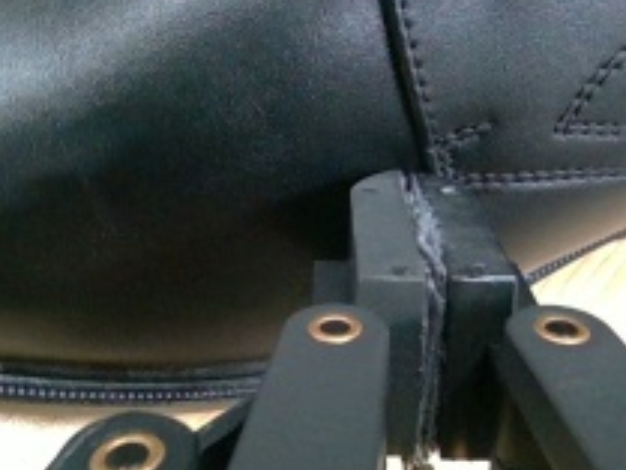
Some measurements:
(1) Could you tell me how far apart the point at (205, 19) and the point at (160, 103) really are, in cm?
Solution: They're about 1.4 cm apart.
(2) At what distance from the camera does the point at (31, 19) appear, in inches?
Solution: I'd estimate 3.8 in.
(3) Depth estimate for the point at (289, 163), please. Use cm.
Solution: Approximately 10.3 cm.
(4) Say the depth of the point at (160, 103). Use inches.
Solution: That's 3.8 in.
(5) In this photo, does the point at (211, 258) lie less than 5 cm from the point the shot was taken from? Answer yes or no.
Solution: no
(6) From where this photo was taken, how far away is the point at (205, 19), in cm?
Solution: Depth: 9.5 cm.
